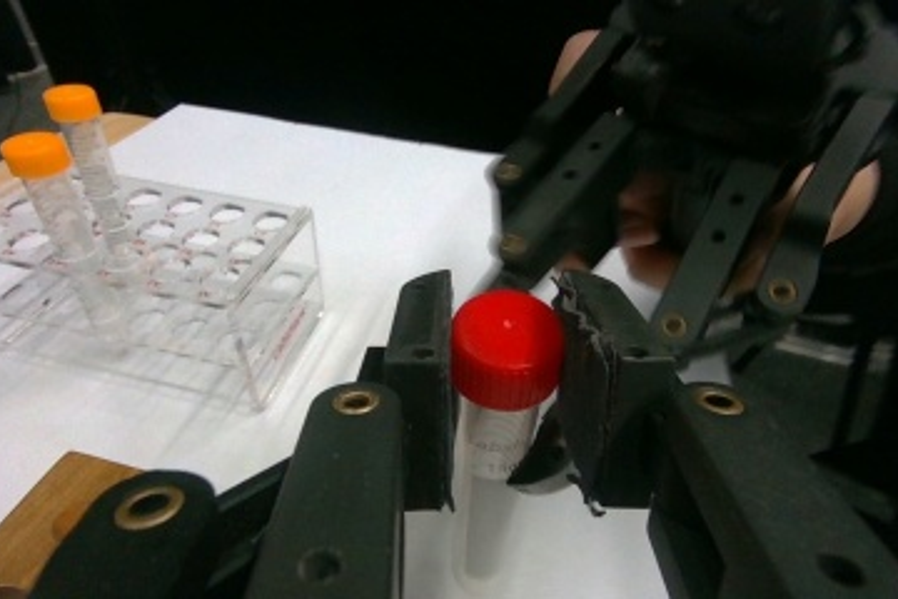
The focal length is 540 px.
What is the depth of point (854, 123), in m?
0.121
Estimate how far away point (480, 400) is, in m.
0.087
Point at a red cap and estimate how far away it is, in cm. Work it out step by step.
Position in the image: (507, 335)
Edge pixels: (507, 290), (507, 410)
Span in the image = 410 - 290 = 120 px
Real span ≈ 2.1 cm
Distance from the camera = focal length · real span / span in the image = 540 · 2.1 / 120 = 9.4 cm
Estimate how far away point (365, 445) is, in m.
0.061
